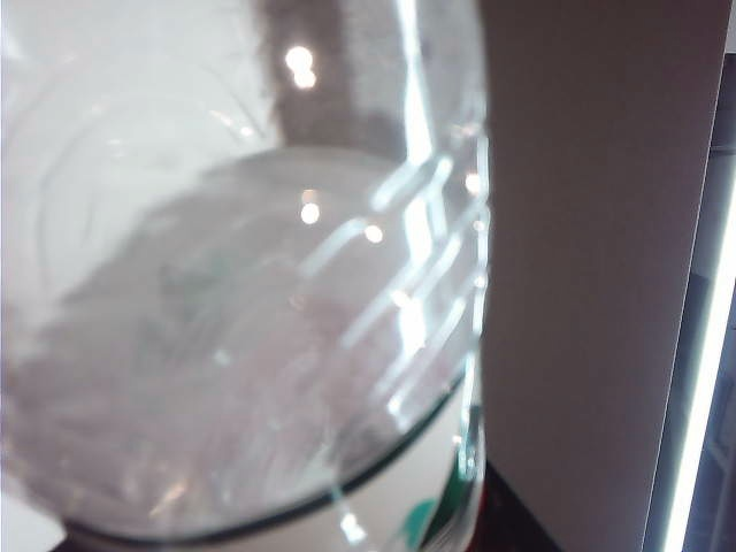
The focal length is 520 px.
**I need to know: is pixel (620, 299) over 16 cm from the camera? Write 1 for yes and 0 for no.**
1

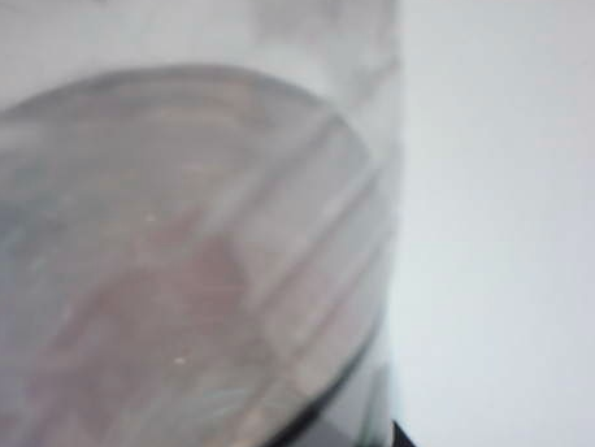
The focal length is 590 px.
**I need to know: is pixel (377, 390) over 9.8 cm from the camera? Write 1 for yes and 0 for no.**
1

